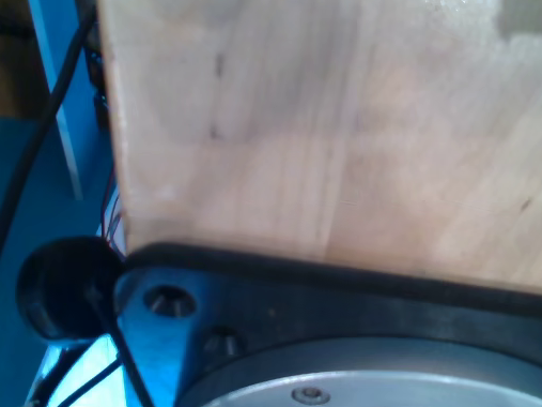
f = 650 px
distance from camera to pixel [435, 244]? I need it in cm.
13.3 cm.
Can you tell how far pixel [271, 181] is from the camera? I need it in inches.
4.9 in.
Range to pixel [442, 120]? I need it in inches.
4.4 in.
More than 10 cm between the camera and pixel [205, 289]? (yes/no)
Yes.
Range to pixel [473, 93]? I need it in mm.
107 mm.
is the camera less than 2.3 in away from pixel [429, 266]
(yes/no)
No.
